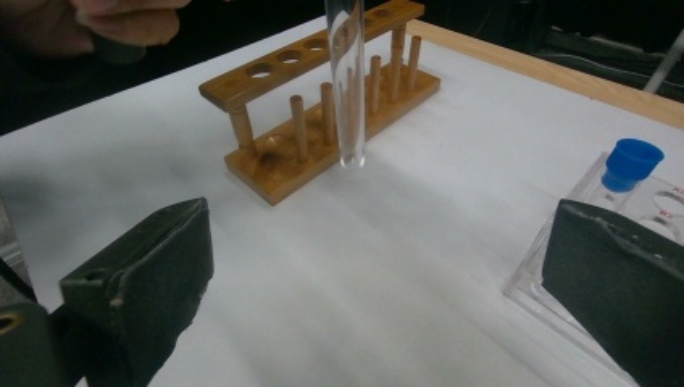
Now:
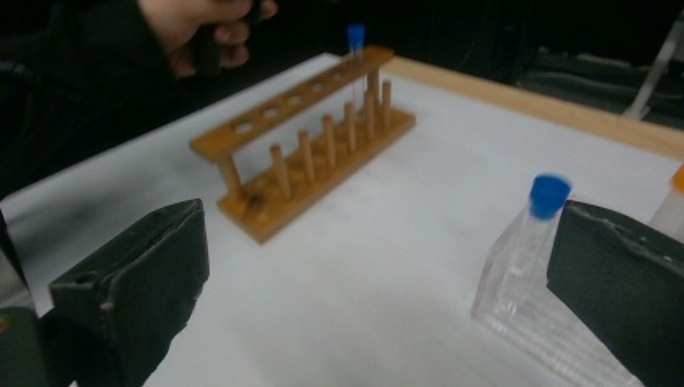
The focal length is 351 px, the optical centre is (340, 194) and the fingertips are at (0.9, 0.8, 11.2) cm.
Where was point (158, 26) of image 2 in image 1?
out of view
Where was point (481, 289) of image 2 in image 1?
[519, 266]
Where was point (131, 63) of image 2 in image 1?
out of view
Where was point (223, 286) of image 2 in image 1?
[229, 251]
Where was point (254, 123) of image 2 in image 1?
[272, 68]
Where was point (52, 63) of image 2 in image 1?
out of view
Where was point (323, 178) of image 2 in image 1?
[342, 139]
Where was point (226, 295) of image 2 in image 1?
[232, 262]
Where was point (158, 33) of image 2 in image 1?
out of view
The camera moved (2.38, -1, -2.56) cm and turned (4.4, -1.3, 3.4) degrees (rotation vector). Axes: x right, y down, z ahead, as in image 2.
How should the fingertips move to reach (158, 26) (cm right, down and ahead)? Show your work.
Same point in image 1: out of view, so can't triangulate
Depth by eye ≈ 26.5 cm
Right of the camera ≈ -13.9 cm
Down from the camera ≈ -12.8 cm
Offset = (right, down, depth) − fingertips = (-13.9, -12.8, 26.5) − (0.9, 0.8, 11.2) = (-14.8, -13.6, 15.3) cm
Between the fingers? no
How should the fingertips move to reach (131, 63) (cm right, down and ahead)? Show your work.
Same point in image 1: out of view, so can't triangulate
Depth by eye ≈ 26.6 cm
Right of the camera ≈ -16.0 cm
Down from the camera ≈ -10.0 cm
Offset = (right, down, depth) − fingertips = (-16.0, -10.0, 26.6) − (0.9, 0.8, 11.2) = (-16.9, -10.8, 15.4) cm
Between the fingers? no
